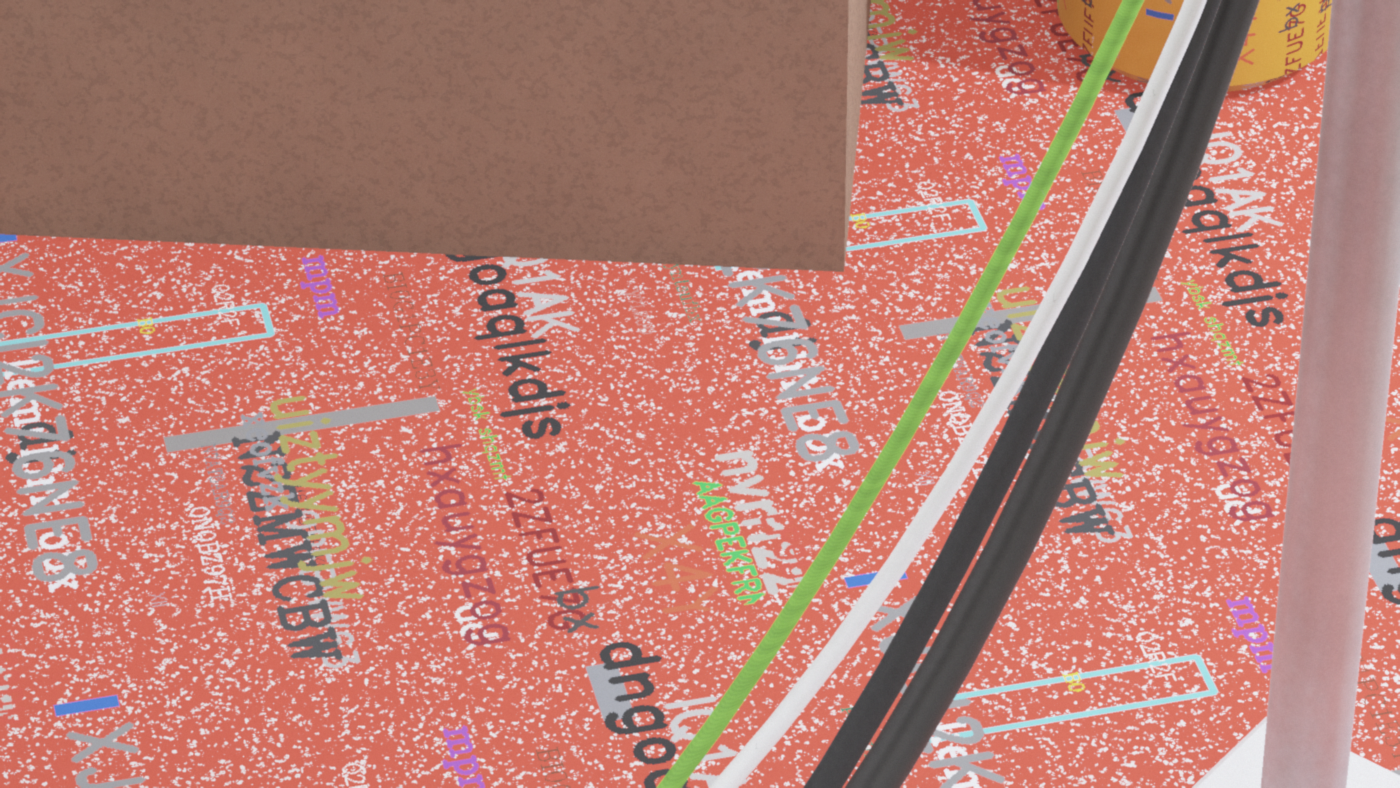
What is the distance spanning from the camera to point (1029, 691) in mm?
1088

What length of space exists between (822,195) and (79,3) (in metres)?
0.194

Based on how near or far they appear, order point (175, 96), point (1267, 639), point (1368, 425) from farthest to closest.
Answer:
point (175, 96) > point (1267, 639) > point (1368, 425)

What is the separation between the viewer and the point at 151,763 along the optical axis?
1070 mm

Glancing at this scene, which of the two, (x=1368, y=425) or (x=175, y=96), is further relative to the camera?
(x=175, y=96)

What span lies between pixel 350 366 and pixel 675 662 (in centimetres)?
14.0

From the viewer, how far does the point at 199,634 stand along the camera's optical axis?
1.106 metres

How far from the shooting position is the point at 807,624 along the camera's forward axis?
1107 mm

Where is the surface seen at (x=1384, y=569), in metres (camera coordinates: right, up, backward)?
(0.163, -0.042, -1.122)

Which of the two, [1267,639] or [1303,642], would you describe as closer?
[1303,642]

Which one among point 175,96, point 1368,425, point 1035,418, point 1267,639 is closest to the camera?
point 1035,418

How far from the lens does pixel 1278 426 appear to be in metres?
1.165

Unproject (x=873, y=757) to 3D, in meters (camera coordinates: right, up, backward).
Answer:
(0.030, -0.064, -0.828)

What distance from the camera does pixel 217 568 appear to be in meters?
1.125

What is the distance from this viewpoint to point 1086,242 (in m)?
0.812

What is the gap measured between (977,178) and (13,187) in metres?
0.253

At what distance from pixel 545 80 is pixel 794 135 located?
0.064 m

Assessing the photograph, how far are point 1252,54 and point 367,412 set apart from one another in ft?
0.879

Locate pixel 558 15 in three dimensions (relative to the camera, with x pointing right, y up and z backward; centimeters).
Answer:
(-3.5, 9.4, -117.6)

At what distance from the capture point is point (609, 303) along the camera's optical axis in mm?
1207

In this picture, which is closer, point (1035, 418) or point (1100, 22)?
point (1035, 418)

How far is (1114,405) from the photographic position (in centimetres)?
117.3

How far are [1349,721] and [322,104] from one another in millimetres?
351
